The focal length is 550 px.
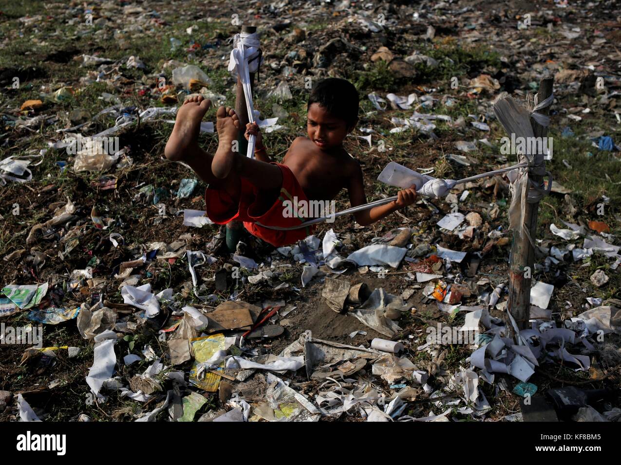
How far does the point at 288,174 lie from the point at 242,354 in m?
1.01

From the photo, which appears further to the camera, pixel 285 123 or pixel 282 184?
pixel 285 123

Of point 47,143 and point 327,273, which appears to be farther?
point 47,143

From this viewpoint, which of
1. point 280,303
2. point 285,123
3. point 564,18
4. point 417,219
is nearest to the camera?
point 280,303

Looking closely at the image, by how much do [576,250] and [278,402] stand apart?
2.26 metres

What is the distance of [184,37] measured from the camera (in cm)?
682

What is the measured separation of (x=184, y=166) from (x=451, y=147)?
7.13ft

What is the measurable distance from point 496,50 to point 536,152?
4912 mm

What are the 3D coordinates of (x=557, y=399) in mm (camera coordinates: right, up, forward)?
(1125, -762, 2504)

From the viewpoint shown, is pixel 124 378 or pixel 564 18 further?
pixel 564 18

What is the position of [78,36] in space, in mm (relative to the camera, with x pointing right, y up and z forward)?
(-3062, 2595, 7240)

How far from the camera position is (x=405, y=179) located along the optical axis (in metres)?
2.27

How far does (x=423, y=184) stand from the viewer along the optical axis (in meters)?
2.28

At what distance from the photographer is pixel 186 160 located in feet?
7.54

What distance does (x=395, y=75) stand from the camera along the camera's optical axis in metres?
5.51

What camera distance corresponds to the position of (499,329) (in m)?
2.90

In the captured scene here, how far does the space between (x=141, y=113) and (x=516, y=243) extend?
3.34m

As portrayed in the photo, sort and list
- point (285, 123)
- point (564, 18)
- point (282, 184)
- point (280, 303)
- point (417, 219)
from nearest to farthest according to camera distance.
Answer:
point (282, 184) < point (280, 303) < point (417, 219) < point (285, 123) < point (564, 18)

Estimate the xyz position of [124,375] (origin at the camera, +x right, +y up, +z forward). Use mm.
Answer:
(-916, -706, 2708)

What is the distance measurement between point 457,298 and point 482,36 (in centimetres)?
509

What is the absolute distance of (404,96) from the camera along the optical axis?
5.34 m

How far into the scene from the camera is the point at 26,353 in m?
2.81

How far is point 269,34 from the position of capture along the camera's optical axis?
21.9ft
